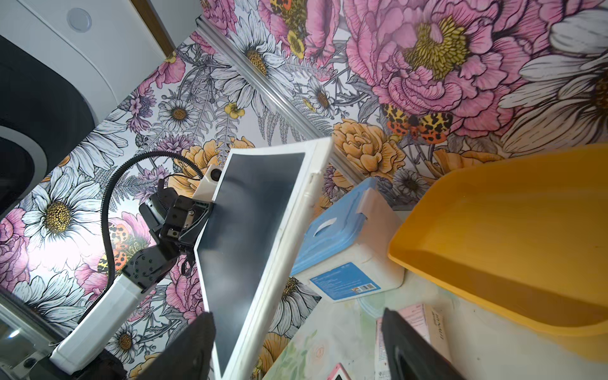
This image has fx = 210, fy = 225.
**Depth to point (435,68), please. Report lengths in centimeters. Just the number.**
35

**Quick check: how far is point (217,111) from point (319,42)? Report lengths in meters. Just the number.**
0.45

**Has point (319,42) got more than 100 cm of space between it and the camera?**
No

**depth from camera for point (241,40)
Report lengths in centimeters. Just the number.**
72

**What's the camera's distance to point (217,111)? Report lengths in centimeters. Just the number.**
77

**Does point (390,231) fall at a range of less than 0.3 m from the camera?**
No

